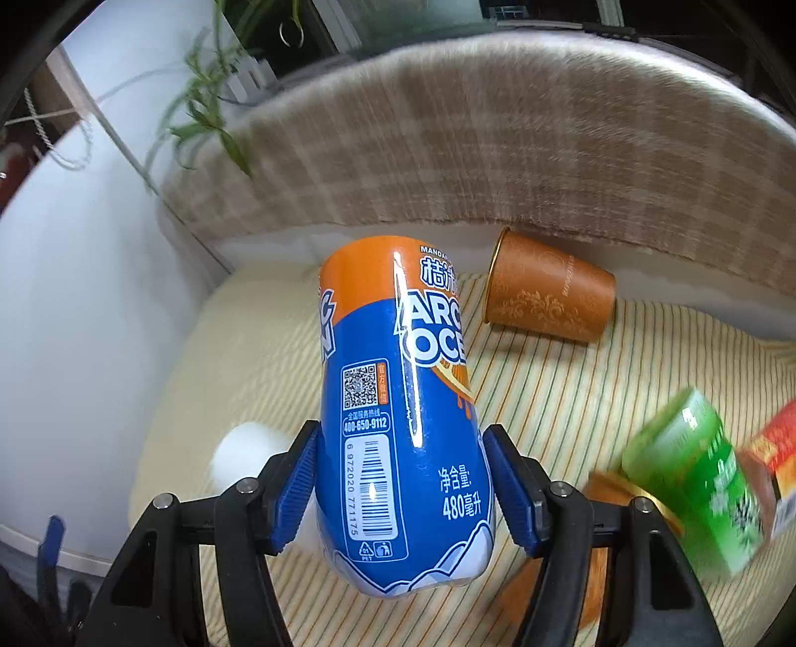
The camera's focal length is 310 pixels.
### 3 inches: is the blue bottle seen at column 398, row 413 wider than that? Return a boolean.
false

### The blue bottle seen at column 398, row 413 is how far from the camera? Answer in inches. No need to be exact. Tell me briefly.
Its depth is about 3 inches.

